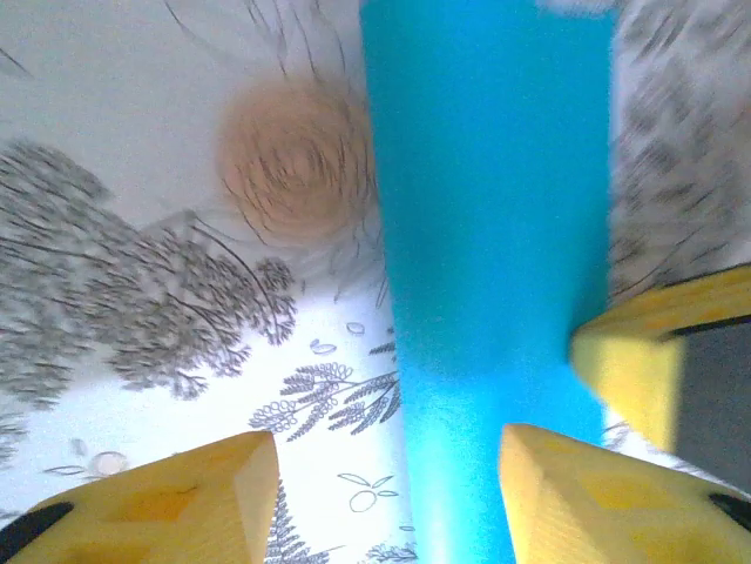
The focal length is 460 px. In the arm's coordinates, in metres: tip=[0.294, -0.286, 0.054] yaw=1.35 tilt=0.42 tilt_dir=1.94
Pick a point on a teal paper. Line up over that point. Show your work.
Teal paper: pixel (488, 88)
Where the gripper would land: (337, 374)
Gap right in the image ≈ 0.043 m
Gap up in the image ≈ 0.077 m
Image right, in the arm's axes = (cos(yaw), sin(yaw)) = (cos(1.35), sin(1.35)) = (0.219, 0.976)
Image up, in the arm's axes = (-sin(yaw), cos(yaw)) = (-0.976, 0.219)
Move = gap right × image right + gap up × image up = 0.043 × (0.219, 0.976) + 0.077 × (-0.976, 0.219) = (-0.066, 0.059) m
Target = tip + move = (0.294, -0.286) + (-0.066, 0.059) = (0.228, -0.227) m
Distance to move = √((-0.066)² + 0.059²) = 0.089 m
Lined up before moving (within 0.02 m)? 0.089 ≥ 0.02, so no
